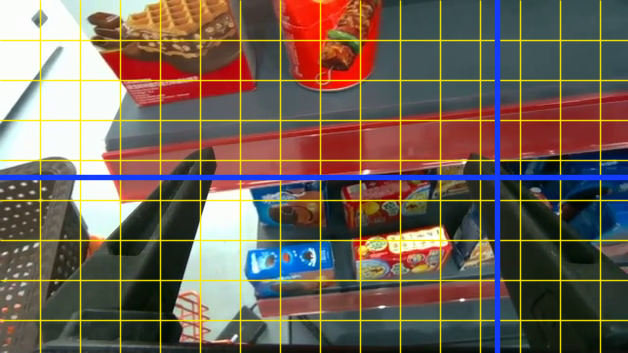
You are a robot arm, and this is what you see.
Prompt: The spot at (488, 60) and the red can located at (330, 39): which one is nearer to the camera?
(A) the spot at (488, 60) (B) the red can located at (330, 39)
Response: B

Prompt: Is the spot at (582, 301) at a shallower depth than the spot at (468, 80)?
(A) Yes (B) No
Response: A

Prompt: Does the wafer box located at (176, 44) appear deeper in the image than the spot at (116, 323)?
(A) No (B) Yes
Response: B

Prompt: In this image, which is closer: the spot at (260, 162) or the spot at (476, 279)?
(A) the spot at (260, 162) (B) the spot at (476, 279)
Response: A

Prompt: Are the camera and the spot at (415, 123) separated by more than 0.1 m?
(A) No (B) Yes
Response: B

